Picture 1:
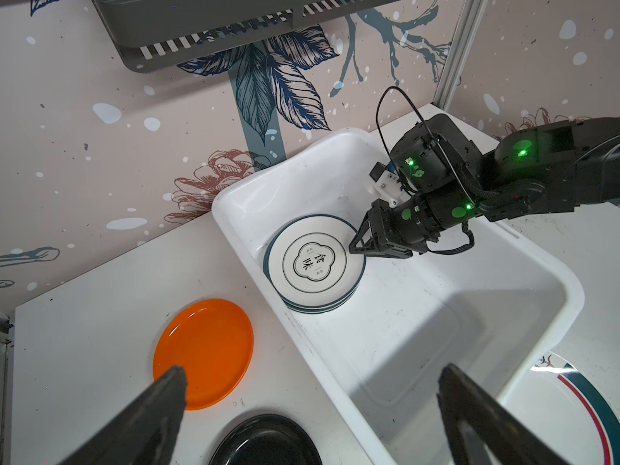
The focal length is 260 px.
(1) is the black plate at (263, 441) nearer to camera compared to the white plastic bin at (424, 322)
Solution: yes
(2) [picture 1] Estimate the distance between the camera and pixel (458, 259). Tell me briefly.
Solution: Maybe 43 cm.
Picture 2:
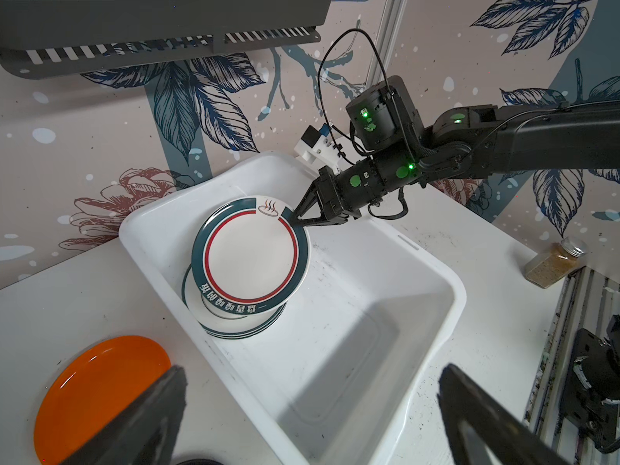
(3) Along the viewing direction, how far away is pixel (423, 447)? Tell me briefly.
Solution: Somewhere near 38 cm.
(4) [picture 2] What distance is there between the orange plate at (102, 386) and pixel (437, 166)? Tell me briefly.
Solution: Best guess: 51 cm.
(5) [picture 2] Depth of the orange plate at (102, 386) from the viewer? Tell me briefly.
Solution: Close to 36 cm.
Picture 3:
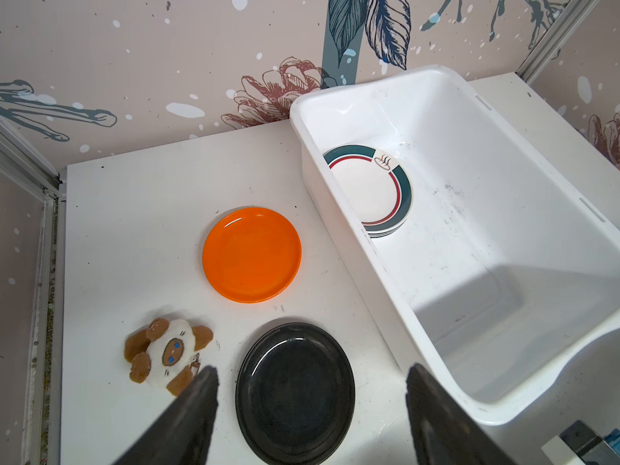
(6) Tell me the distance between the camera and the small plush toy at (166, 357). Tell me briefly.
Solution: Roughly 32 cm from the viewpoint.
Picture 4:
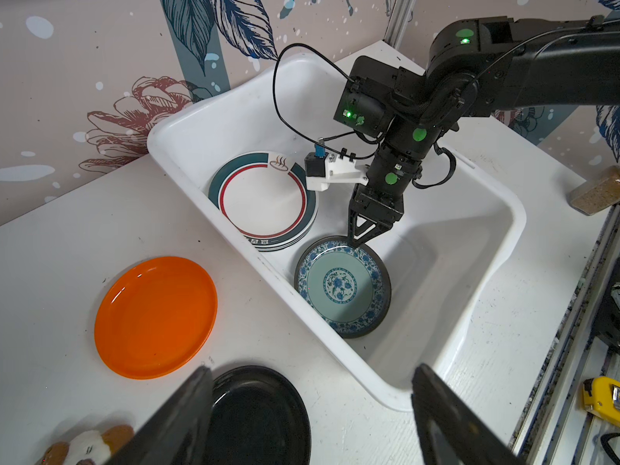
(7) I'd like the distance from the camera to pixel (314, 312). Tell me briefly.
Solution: About 26 cm from the camera.
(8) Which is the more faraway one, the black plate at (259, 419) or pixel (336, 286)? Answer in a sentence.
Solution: My answer is pixel (336, 286).
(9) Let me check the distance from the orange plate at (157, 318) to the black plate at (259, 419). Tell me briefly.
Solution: About 19 cm apart.
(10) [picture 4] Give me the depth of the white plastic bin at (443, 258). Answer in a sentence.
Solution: I'd say 45 cm.
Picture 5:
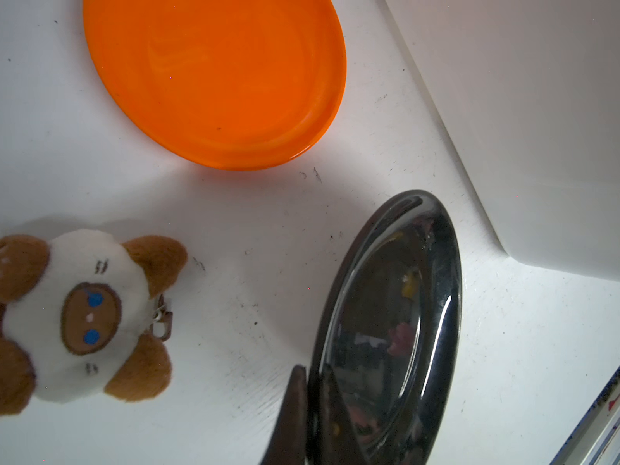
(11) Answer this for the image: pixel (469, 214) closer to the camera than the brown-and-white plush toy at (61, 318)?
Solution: no
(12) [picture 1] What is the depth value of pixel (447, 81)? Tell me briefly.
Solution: Roughly 80 cm.
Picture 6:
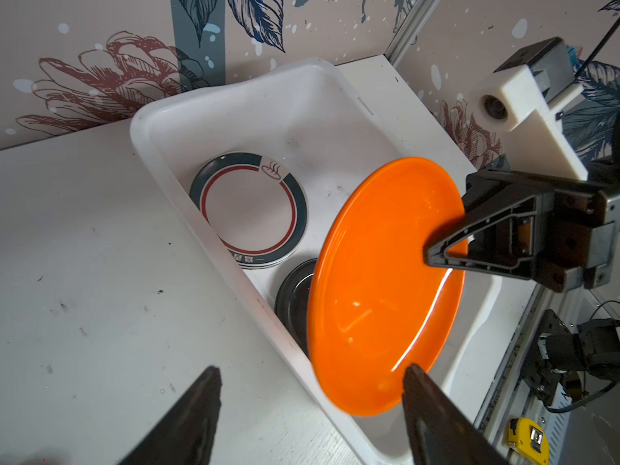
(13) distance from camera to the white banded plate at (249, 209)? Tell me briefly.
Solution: 41 cm.
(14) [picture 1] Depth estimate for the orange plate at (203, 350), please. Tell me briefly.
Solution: Maybe 42 cm.
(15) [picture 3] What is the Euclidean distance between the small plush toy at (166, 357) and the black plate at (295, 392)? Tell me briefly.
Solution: About 17 cm apart.
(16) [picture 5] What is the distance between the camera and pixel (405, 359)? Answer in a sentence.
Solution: That's 16 cm.
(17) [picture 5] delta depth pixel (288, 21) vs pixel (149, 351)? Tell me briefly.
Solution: 4 cm behind.
